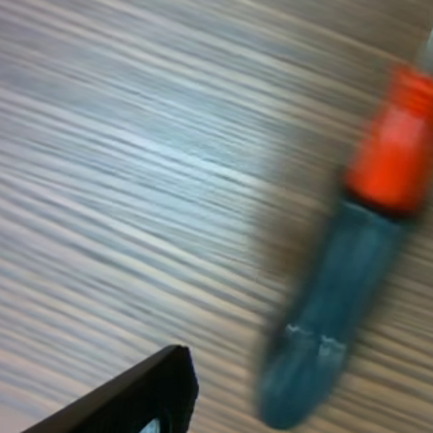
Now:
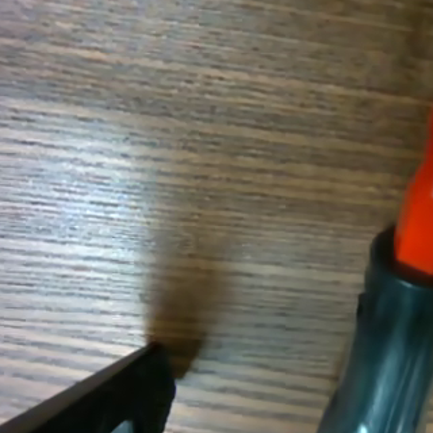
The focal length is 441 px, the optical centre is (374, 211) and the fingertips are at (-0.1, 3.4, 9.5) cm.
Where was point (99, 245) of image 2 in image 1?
[113, 125]
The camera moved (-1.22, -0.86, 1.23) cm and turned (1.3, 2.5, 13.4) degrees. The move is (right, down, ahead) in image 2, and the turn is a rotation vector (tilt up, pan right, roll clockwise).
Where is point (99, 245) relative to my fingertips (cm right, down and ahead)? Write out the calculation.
Match in image 1: (113, 125)
Lens distortion: small
Without the rotation = (113, 125) rotated by (-1.3, -2.5, -13.4) degrees = (75, 200)
Disparity in y = 200 − 245 = -45 px
Pixels from centre = 200 − 211 = -11 px
Depth = (focal length × move down − pixels from centre × move ahead) / disparity = (441 × (-0.86) − (-11) × 1.23) / (-45) = (-379.26 − (-13.53)) / (-45) = -365.73 / (-45) = 8.1 cm
Right of the camera = (x − centre x) × depth / focal length = (99 − 374) × 8.1 / 441 = -5.1 cm
Down from the camera = (y − centre y) × depth / focal length = (245 − 211) × 8.1 / 441 = 0.6 cm
Offset = (right, down, depth) − fingertips = (-5.1, 0.6, 8.1) − (-0.1, 3.4, 9.5) = (-5.0, -2.8, -1.4) cm
Between the fingers? no
